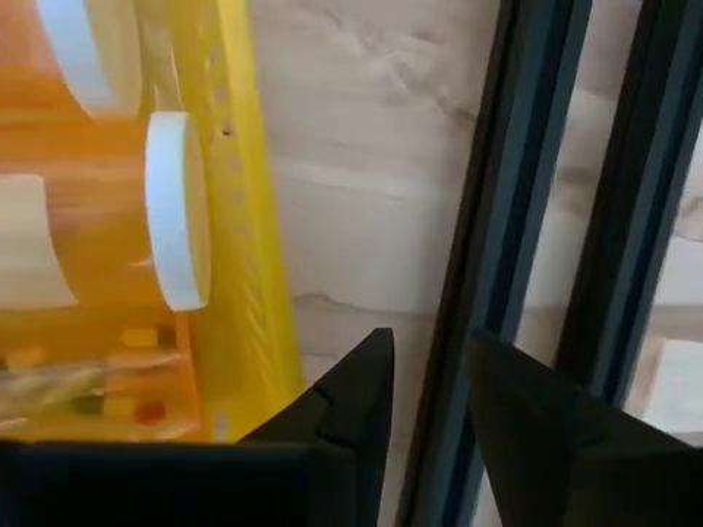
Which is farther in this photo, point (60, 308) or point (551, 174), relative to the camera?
point (551, 174)

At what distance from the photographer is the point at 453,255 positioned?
0.162 metres

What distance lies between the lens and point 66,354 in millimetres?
110

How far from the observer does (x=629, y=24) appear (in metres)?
0.161

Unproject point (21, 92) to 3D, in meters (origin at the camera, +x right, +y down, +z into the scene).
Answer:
(-0.065, -0.034, 0.098)

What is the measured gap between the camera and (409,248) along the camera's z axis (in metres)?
0.160

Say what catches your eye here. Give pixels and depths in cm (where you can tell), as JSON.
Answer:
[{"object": "black rail", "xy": [519, 220], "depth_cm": 14.9}, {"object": "yellow tray", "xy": [261, 352]}]

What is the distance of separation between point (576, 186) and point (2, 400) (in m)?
0.180

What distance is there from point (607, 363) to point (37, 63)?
0.187 meters

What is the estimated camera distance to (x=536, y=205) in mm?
149

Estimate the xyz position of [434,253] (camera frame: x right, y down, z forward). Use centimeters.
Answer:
(2.9, -0.3, 16.2)

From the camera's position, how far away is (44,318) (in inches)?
4.16

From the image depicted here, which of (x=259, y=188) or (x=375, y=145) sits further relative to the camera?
(x=375, y=145)

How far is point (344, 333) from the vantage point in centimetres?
16.0

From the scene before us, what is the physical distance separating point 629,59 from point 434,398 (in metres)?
0.140

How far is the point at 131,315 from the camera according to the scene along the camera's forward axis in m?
0.110

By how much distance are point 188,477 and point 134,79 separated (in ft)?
0.303

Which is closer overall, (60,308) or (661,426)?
(60,308)
